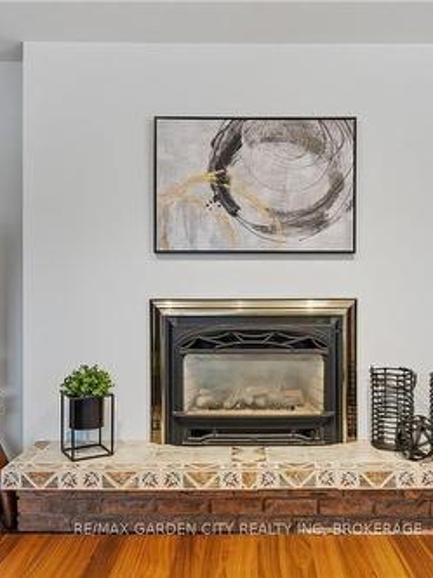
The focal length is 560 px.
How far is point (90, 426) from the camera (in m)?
2.748
